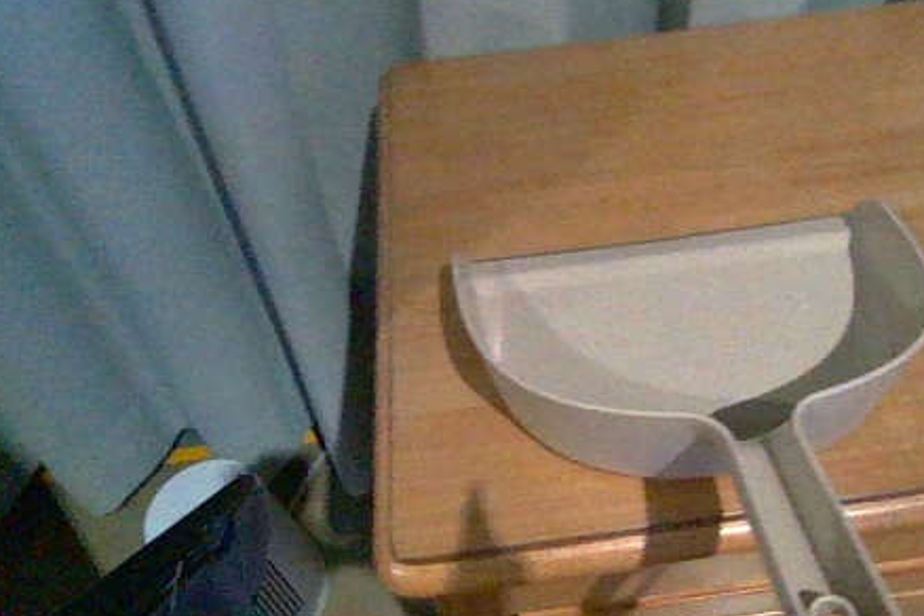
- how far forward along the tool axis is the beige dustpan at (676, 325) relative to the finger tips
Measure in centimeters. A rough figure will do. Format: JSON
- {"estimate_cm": 30}
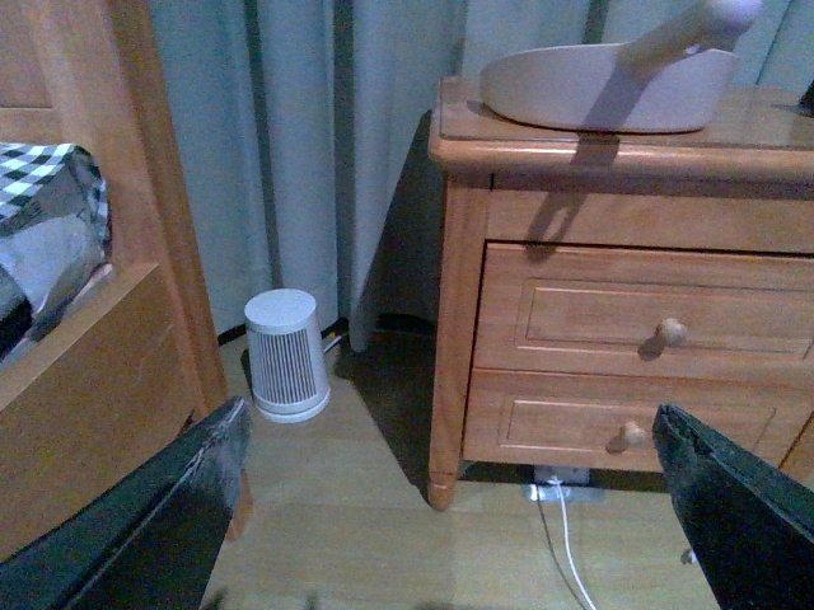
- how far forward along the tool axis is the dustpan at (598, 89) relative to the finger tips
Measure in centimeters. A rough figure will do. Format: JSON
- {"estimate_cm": 34}
